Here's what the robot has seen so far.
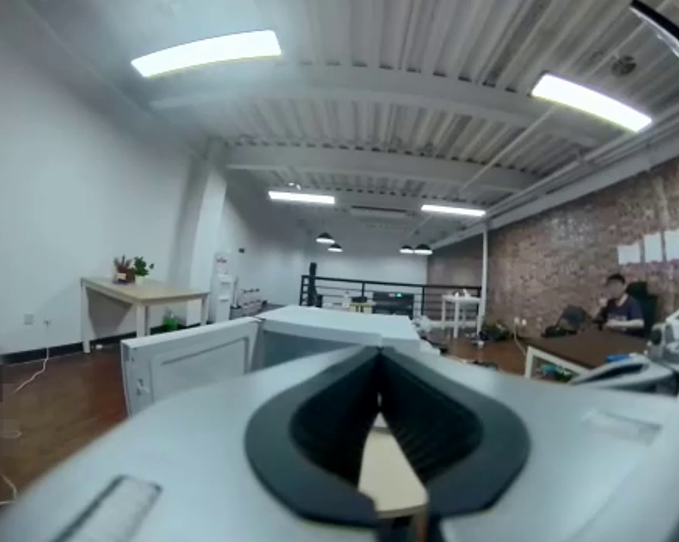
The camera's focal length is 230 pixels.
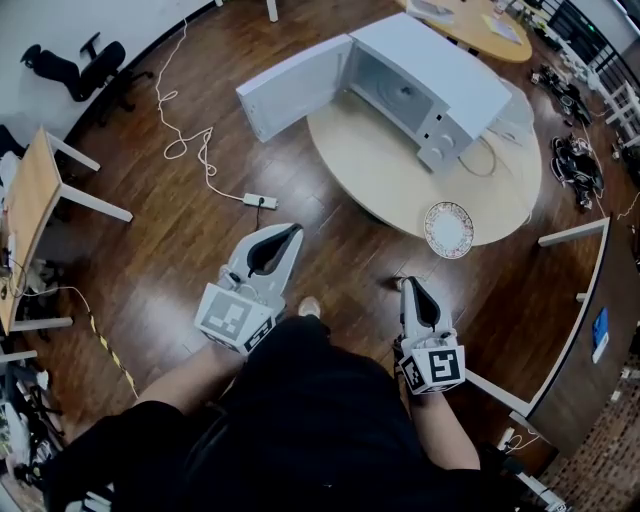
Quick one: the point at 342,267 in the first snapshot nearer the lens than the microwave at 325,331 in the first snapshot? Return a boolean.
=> false
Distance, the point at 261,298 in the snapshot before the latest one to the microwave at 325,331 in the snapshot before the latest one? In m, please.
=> 5.50 m
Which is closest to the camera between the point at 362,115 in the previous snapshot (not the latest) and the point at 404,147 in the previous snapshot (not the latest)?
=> the point at 362,115 in the previous snapshot (not the latest)
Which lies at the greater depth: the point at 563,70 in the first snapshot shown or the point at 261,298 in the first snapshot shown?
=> the point at 261,298 in the first snapshot shown
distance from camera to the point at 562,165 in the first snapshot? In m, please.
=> 2.39 m
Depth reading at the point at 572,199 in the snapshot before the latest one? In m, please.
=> 2.29 m
